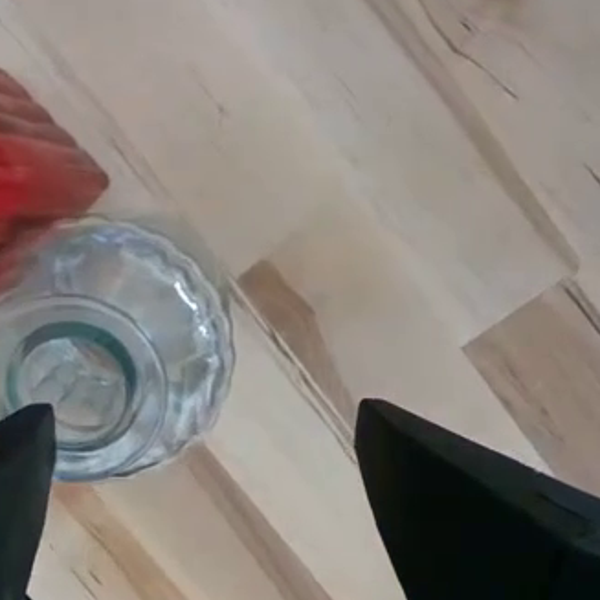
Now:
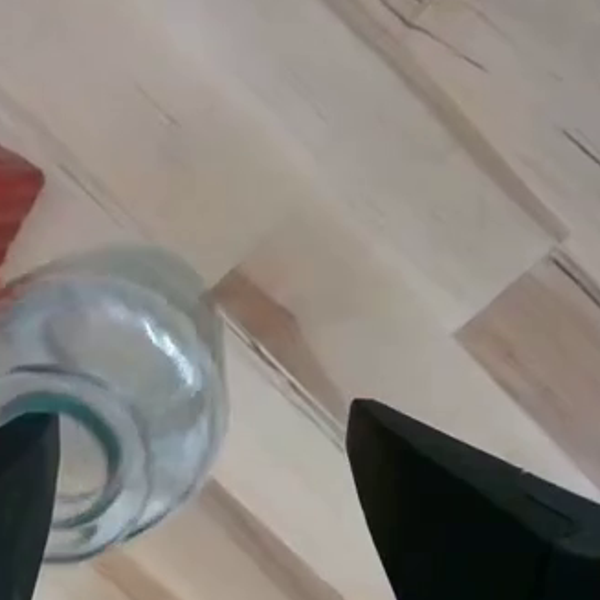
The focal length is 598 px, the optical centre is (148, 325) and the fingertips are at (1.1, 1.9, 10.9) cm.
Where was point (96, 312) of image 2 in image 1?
[133, 258]
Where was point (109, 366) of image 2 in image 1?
[138, 306]
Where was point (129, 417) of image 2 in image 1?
[150, 353]
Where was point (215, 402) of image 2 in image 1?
[224, 368]
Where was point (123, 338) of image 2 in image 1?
[155, 286]
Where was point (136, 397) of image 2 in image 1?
[158, 341]
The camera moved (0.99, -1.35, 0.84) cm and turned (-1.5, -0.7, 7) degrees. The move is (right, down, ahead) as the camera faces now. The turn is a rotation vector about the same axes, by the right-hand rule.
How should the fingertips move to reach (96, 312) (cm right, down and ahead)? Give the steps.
Same point in image 1: (133, 258)
Lens distortion: small
Without the rotation = (133, 258) rotated by (1.5, 0.7, -7) degrees = (131, 244)
Shift in y = 244 - 312 = -68 px
Pixels from centre = 244 - 325 = -81 px
Depth = (focal length × move down - pixels from centre × move ahead) / shift = (598 × (-1.35) - (-81) × 0.84) / (-68) = (-807.3 - (-68.04)) / (-68) = -739.26 / (-68) = 10.9 cm
Right of the camera = (x - centre x) × depth / focal length = (96 - 148) × 10.9 / 598 = -0.9 cm
Down from the camera = (y - centre y) × depth / focal length = (312 - 325) × 10.9 / 598 = -0.2 cm
Offset = (right, down, depth) - fingertips = (-0.9, -0.2, 10.9) - (1.1, 1.9, 10.9) = (-2.0, -2.1, 0.0) cm
Between the fingers? no
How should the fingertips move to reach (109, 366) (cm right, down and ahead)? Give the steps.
Same point in image 1: (138, 306)
Lens distortion: small
Without the rotation = (138, 306) rotated by (1.5, 0.7, -7) degrees = (142, 291)
Shift in y = 291 - 366 = -75 px
Pixels from centre = 291 - 325 = -34 px
Depth = (focal length × move down - pixels from centre × move ahead) / shift = (598 × (-1.35) - (-34) × 0.84) / (-75) = (-807.3 - (-28.56)) / (-75) = -778.74 / (-75) = 10.4 cm
Right of the camera = (x - centre x) × depth / focal length = (109 - 148) × 10.4 / 598 = -0.7 cm
Down from the camera = (y - centre y) × depth / focal length = (366 - 325) × 10.4 / 598 = 0.7 cm
Offset = (right, down, depth) - fingertips = (-0.7, 0.7, 10.4) - (1.1, 1.9, 10.9) = (-1.8, -1.2, -0.5) cm
Between the fingers? maybe
